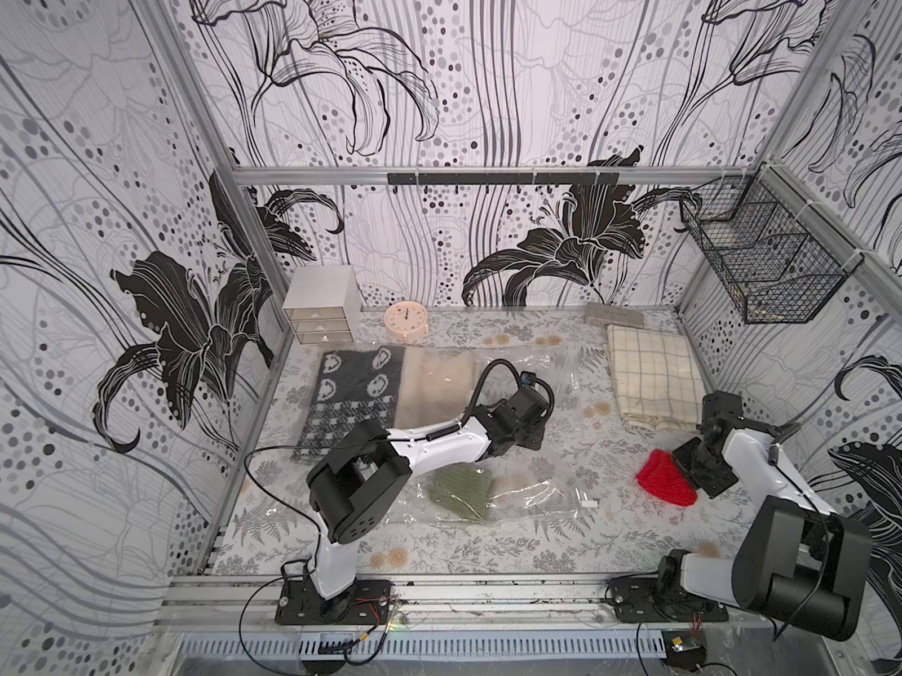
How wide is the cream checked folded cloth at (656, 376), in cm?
22.7
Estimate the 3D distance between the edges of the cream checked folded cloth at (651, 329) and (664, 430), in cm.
27.2
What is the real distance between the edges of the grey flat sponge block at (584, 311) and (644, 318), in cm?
17.0
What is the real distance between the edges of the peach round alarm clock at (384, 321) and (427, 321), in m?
0.122
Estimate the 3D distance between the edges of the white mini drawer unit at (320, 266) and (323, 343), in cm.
21.5
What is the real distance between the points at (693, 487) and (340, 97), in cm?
102.5
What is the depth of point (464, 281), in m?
1.207
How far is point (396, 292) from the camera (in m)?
1.231
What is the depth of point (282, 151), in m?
0.903
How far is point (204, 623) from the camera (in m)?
0.739
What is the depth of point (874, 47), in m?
0.689
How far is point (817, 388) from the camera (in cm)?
80.3
